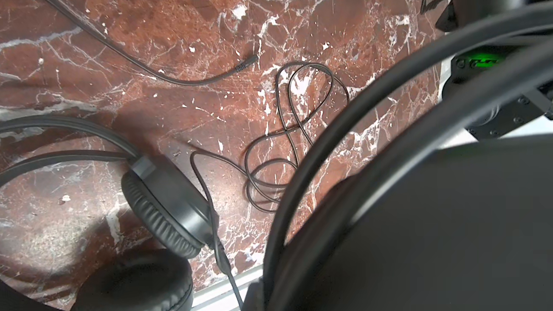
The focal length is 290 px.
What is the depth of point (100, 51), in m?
0.277
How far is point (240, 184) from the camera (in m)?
0.395
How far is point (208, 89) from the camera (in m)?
0.350
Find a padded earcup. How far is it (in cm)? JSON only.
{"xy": [154, 216], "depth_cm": 23.9}
